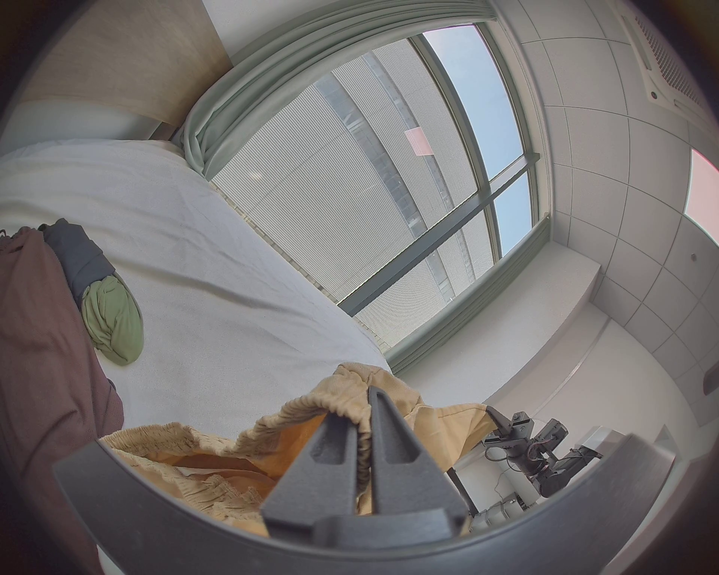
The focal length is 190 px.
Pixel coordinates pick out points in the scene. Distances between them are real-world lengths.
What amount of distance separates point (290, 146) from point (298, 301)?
2.838 feet

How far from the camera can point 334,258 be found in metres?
1.374

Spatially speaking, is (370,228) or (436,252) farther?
(436,252)

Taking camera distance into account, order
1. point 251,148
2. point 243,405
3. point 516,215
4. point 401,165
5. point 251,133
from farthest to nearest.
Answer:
point 516,215
point 401,165
point 251,148
point 251,133
point 243,405

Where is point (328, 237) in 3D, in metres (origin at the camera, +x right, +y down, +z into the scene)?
(-0.209, -0.337, 1.276)

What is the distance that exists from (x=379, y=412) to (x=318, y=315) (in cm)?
92.4

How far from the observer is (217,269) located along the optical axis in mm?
484

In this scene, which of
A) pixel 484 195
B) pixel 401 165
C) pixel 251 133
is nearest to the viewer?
pixel 251 133

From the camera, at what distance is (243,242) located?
750mm

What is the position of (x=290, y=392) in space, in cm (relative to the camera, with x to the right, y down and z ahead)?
(-17.1, 26.3, 42.8)

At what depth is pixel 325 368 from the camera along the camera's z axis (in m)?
0.653

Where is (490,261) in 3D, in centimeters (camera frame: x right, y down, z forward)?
(141.3, -27.9, 182.9)

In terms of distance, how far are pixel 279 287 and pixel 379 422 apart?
0.809m

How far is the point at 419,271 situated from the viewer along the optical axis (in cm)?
155.5

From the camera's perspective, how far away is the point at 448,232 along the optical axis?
1427 mm

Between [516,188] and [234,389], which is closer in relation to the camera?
[234,389]

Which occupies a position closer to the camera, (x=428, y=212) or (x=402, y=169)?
(x=402, y=169)

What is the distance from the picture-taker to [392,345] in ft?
6.185

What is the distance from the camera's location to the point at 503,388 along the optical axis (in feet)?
4.723

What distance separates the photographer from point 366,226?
4.361ft

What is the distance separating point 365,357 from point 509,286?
6.355 ft

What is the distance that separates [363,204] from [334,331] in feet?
2.764

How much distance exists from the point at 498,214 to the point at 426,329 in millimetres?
1332
